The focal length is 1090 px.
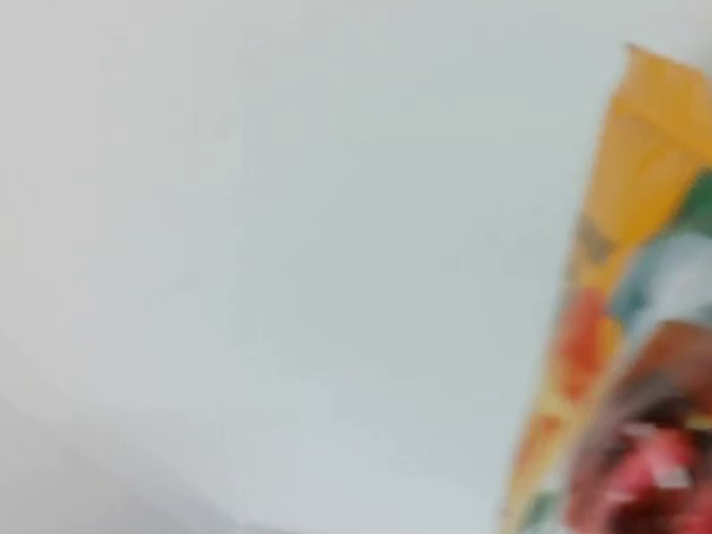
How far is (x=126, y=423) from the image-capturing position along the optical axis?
873 mm

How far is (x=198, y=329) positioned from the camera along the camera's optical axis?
1.996ft

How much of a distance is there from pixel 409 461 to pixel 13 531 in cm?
64.0

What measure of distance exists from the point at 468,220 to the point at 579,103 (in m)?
0.084

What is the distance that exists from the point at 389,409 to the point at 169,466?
421 millimetres

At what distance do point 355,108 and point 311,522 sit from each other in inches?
19.52

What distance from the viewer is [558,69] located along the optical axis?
282mm

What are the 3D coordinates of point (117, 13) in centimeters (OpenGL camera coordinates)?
(-8.4, 8.9, -40.3)

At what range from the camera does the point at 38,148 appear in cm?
54.0

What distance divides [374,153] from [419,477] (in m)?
0.263

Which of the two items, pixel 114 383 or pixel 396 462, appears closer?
pixel 396 462

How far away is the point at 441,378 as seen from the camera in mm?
473

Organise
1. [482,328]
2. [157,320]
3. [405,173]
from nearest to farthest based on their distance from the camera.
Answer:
[405,173]
[482,328]
[157,320]

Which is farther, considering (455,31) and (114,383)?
(114,383)

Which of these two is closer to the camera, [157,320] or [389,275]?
[389,275]

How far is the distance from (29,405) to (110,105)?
632mm

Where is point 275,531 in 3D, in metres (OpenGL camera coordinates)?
(-0.066, -0.217, -0.893)

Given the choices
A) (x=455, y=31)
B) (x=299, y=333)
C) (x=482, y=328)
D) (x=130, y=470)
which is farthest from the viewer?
(x=130, y=470)

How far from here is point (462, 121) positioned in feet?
1.069

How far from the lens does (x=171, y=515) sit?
109.7 cm

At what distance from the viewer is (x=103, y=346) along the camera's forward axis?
0.735 meters

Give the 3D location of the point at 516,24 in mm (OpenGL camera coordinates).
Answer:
(41, 62, -280)

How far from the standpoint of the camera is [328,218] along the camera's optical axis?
42.6 centimetres
